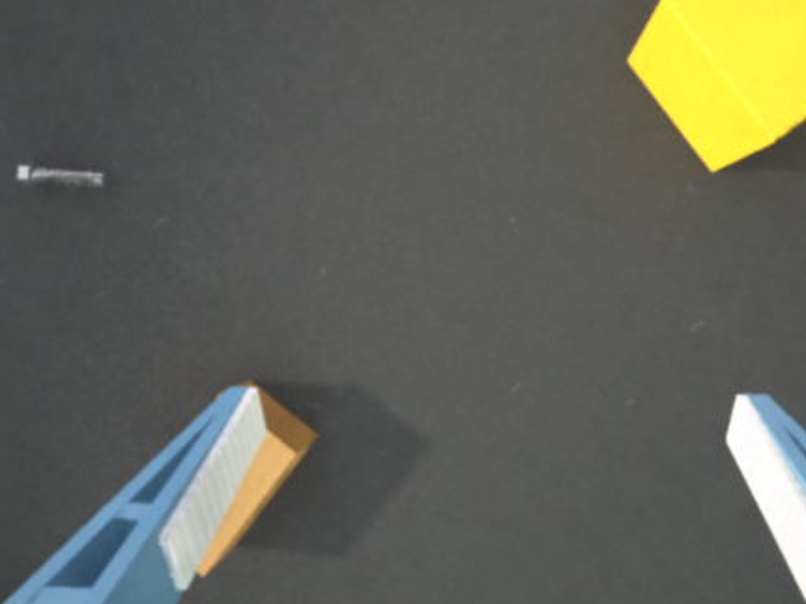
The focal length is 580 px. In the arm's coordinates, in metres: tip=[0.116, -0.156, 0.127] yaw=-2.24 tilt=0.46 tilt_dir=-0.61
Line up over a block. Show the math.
Block: pixel (769, 34)
Spot straight below the gripper: (502, 345)
Gap right in the picture ≈ 0.071 m
Gap up in the picture ≈ 0.091 m
Picture right, in the arm's axes = (cos(yaw), sin(yaw)) = (cos(-2.24), sin(-2.24)) = (-0.620, -0.784)
Picture up, in the arm's axes = (-sin(yaw), cos(yaw)) = (0.784, -0.620)
Move = gap right × picture right + gap up × picture up = 0.071 × (-0.620, -0.784) + 0.091 × (0.784, -0.620) = (0.027, -0.112) m
New position = tip + move = (0.116, -0.156) + (0.027, -0.112) = (0.143, -0.268) m
Distance to move = √(0.027² + (-0.112)²) = 0.115 m
Lined up before the move (within 0.02 m)? 0.115 ≥ 0.02, so no
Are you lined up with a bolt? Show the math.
Bolt: pixel (42, 174)
Spot straight below the gripper: (502, 345)
Gap right in the picture ≈ -0.169 m
Gap up in the picture ≈ 0.060 m
Picture right, in the arm's axes = (cos(yaw), sin(yaw)) = (cos(-2.24), sin(-2.24)) = (-0.620, -0.784)
Picture up, in the arm's axes = (-sin(yaw), cos(yaw)) = (0.784, -0.620)
Move = gap right × picture right + gap up × picture up = -0.169 × (-0.620, -0.784) + 0.060 × (0.784, -0.620) = (0.152, 0.095) m
New position = tip + move = (0.116, -0.156) + (0.152, 0.095) = (0.268, -0.061) m
Distance to move = √(0.152² + 0.095²) = 0.179 m
Lined up (within 0.02 m)? 0.179 ≥ 0.02, so no
